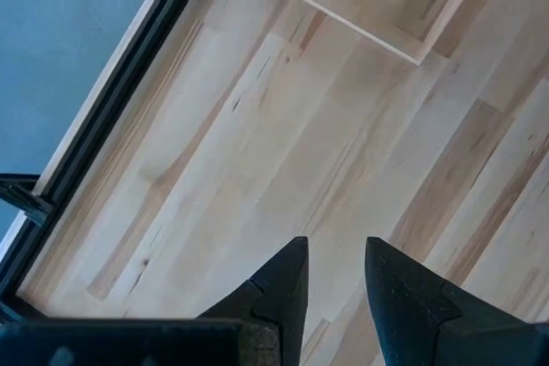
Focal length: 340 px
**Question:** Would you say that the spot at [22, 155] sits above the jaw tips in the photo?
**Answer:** yes

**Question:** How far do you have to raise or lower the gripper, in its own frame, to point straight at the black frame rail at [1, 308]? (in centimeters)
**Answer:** down: 18.9

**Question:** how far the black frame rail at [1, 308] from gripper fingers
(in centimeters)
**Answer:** 44.6

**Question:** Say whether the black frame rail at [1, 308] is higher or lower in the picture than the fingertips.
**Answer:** lower

